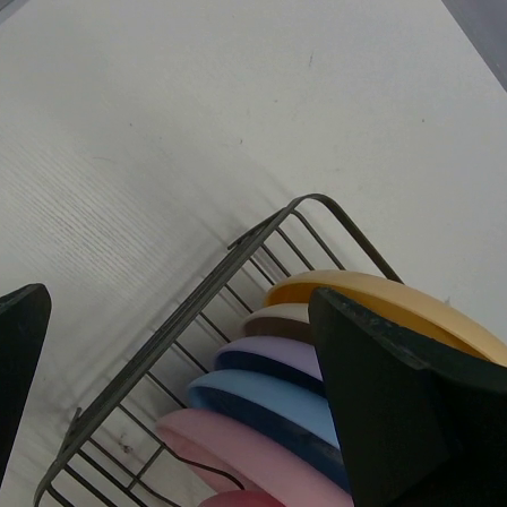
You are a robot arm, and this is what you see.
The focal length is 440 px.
Q: Along the direction of approach, how far does the dish rack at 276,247 lie ahead of the tips (inches)? Roughly is fine.
A: 6 in
Q: Say whether the arm needs to shift left or right to align with the blue plate at 292,415.
A: Right
Q: Which way is the dish rack from the fingertips, left or right, and how far (inches)? Roughly is fine.
A: Right 3 in
